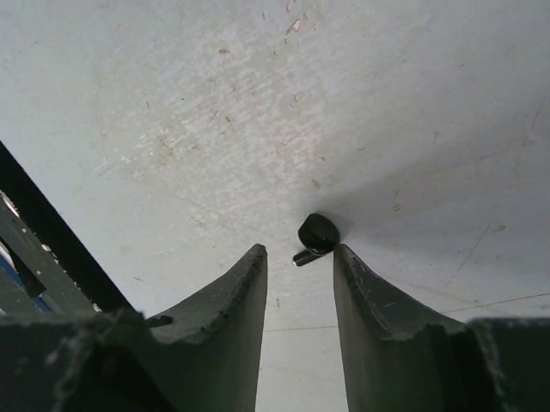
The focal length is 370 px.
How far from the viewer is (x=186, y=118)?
0.523 feet

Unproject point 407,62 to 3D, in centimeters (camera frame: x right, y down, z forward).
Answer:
(4.2, -4.5, 11.3)

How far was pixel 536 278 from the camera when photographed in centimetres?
13.0

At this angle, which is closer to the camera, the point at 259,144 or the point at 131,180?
the point at 259,144

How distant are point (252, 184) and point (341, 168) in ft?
0.136

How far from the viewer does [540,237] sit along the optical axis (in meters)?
0.122

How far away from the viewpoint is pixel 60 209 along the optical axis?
0.757 ft

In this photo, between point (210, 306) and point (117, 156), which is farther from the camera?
point (117, 156)

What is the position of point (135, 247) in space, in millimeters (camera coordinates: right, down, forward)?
(-80, 24, 220)

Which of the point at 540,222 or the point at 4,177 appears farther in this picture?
the point at 4,177

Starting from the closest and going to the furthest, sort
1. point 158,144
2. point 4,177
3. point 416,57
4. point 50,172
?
point 416,57 → point 158,144 → point 50,172 → point 4,177

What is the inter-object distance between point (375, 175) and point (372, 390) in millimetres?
83

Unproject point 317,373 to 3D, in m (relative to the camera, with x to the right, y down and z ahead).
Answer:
(0.025, 0.096, 0.210)

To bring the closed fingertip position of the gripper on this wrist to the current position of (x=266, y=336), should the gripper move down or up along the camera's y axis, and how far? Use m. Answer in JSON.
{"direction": "down", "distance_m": 0.057}

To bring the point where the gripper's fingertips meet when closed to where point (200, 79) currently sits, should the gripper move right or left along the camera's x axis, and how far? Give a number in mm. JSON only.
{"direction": "left", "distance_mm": 39}

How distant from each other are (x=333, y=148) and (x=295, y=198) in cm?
2.9

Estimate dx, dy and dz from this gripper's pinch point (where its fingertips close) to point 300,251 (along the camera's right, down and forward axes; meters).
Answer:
(0.002, 0.003, 0.021)

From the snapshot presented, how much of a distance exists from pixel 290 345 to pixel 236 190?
0.097 meters

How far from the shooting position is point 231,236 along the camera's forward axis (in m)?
0.183

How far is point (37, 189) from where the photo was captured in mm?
235

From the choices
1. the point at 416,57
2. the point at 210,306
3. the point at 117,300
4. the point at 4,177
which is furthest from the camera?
the point at 117,300

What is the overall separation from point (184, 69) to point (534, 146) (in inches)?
5.04

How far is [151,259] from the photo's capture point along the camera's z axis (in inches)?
8.63

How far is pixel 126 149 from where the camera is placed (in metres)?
0.183

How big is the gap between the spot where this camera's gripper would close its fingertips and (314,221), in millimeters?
15

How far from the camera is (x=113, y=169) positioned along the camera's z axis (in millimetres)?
194
